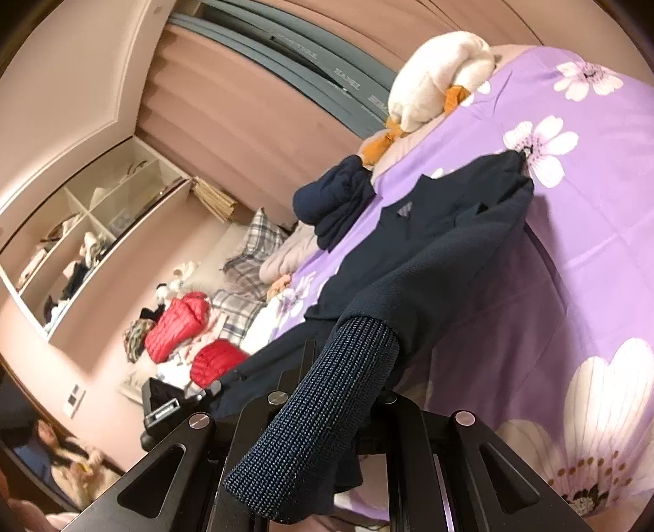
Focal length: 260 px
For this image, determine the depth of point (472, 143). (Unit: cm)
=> 52.2
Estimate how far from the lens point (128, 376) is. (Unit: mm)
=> 1053
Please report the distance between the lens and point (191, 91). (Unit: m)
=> 1.354
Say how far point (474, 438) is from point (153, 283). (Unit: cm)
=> 194.6
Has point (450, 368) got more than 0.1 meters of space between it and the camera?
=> Yes
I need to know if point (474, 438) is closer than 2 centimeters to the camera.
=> No
